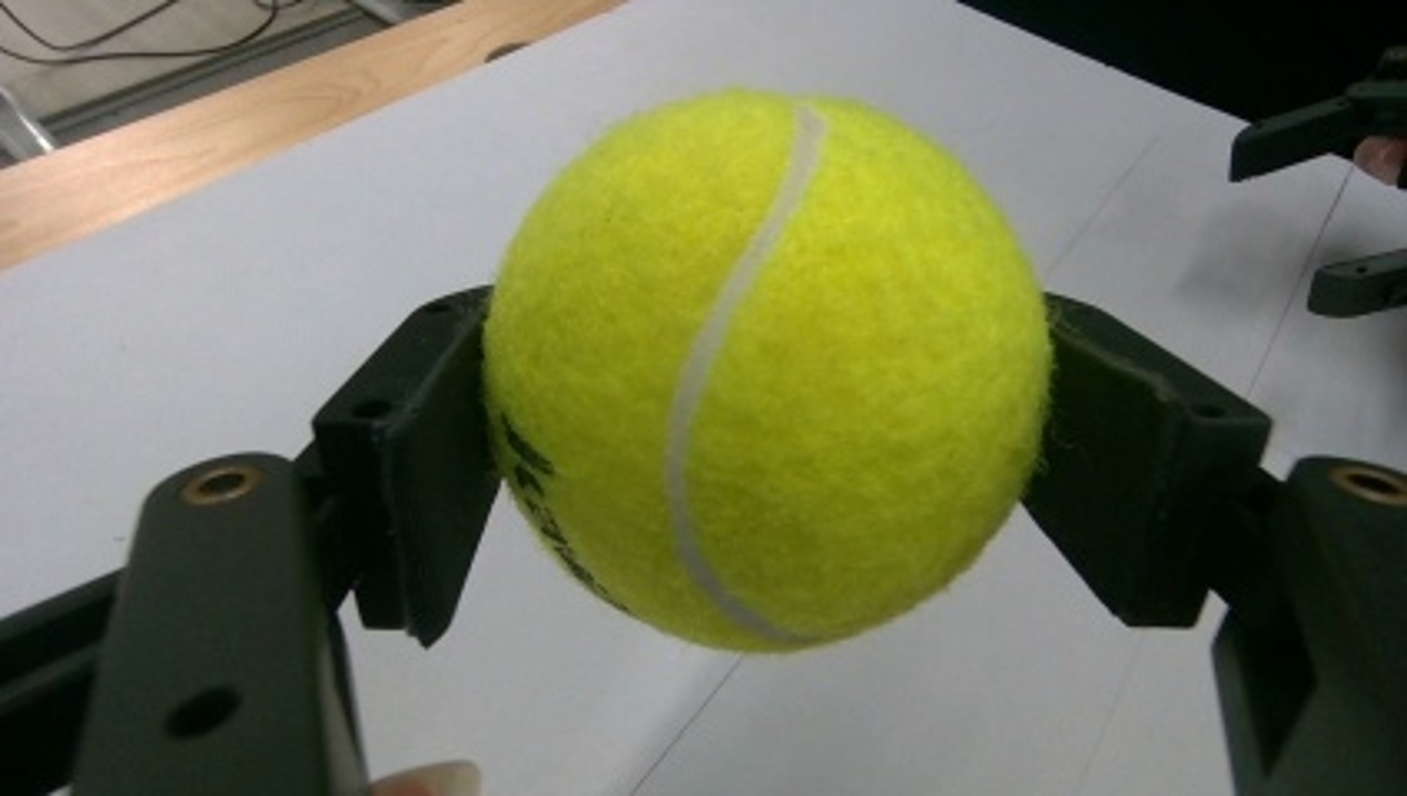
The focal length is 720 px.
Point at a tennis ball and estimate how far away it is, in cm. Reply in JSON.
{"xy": [768, 343], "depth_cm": 5.6}
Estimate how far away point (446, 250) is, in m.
0.296
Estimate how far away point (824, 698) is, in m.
0.203
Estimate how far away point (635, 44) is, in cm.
41.2
